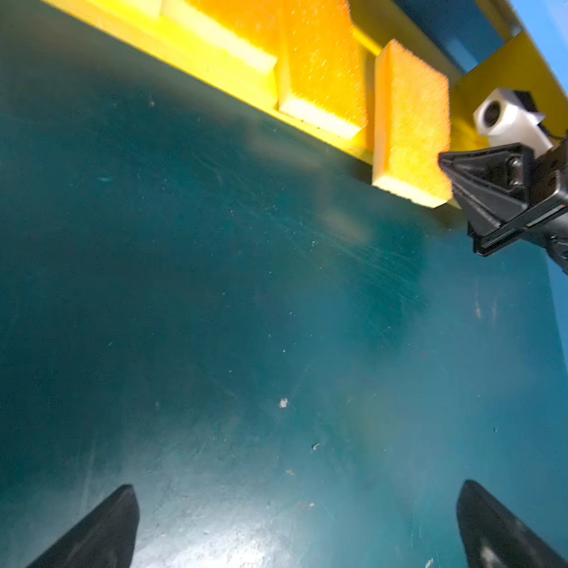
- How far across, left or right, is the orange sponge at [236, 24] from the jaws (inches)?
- 1.3 inches left
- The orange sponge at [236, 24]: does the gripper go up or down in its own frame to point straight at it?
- up
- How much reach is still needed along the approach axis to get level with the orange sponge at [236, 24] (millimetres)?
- 171 millimetres
